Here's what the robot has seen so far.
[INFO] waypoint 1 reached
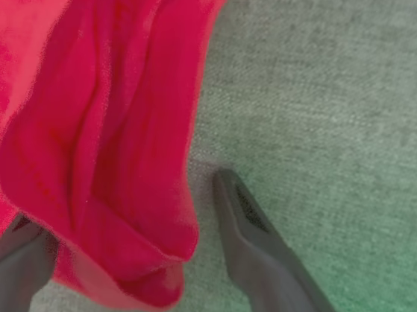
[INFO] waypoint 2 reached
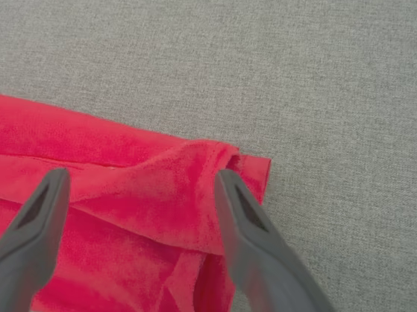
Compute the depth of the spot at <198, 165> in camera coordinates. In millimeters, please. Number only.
163
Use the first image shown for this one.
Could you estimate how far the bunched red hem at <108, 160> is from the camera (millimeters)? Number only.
90
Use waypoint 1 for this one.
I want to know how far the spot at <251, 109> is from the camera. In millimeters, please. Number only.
95
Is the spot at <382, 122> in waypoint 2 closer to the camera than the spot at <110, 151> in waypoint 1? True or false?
false
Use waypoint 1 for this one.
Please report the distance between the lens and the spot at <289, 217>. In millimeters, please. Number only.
97
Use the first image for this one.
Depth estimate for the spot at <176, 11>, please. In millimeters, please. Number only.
88
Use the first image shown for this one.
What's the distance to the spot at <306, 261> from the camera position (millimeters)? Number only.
98
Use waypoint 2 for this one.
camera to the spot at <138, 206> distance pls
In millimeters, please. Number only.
177
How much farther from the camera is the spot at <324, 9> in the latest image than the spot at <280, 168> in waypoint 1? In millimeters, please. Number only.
166
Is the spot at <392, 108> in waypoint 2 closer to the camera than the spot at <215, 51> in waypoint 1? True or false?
false
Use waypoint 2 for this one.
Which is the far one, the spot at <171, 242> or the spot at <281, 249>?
spot at <171, 242>
